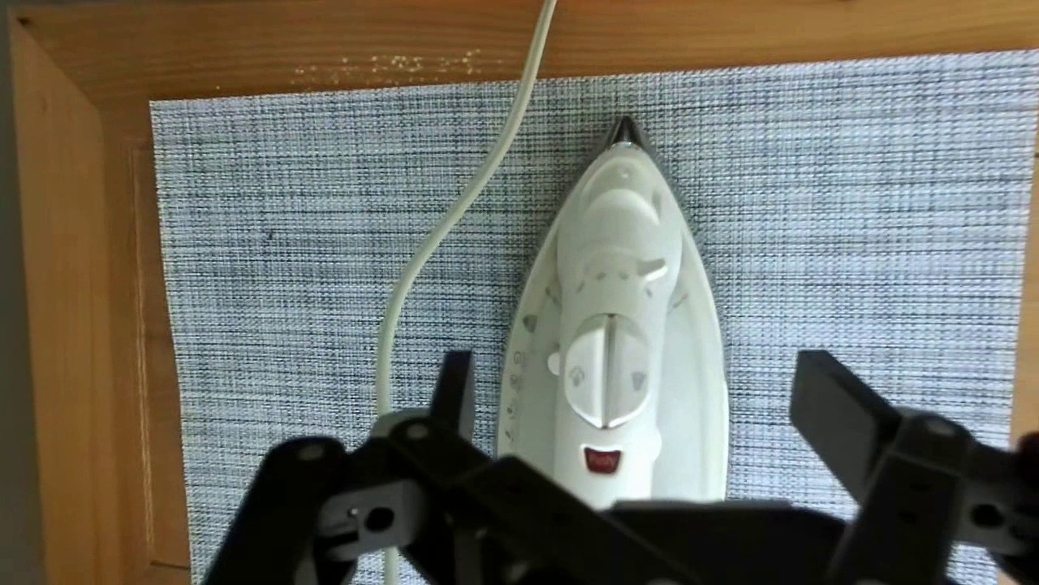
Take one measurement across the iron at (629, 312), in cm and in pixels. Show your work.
Real size ~ 9.0 cm
Endpoints: (516, 312), (717, 312)
Apparent size = 717 - 516 = 201 px
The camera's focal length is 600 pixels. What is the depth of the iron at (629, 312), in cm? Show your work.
Distance = focal length * real size / apparent size = 600 * 9.0 / 201 = 26.9 cm
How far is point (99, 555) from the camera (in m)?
0.387
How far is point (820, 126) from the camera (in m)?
0.267
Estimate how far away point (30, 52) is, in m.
0.354
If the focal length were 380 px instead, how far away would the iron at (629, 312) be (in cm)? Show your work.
Distance = focal length * real size / apparent size = 380 * 9.0 / 201 = 17.0 cm
